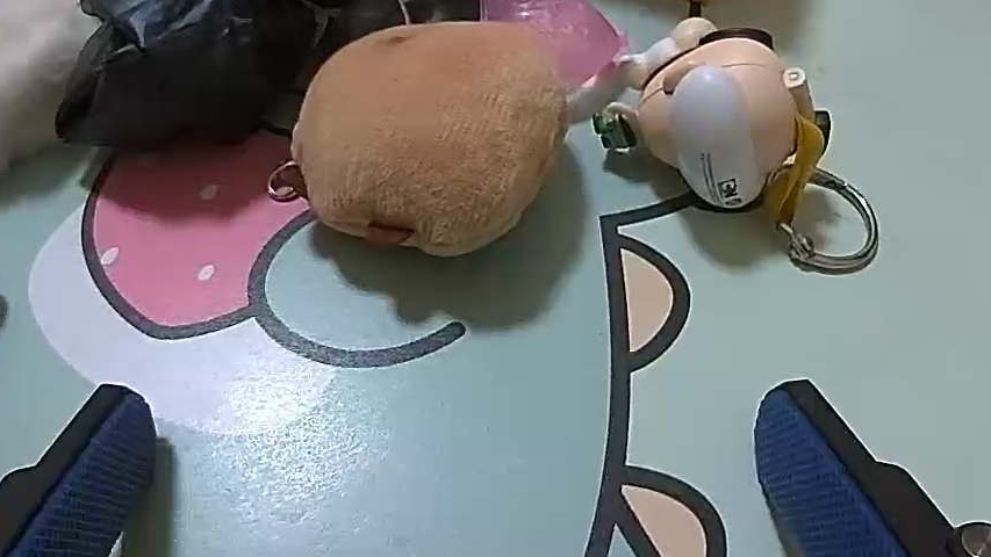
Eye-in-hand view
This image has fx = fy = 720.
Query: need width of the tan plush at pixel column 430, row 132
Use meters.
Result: 0.05m.
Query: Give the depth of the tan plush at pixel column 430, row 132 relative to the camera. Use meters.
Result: 0.12m.
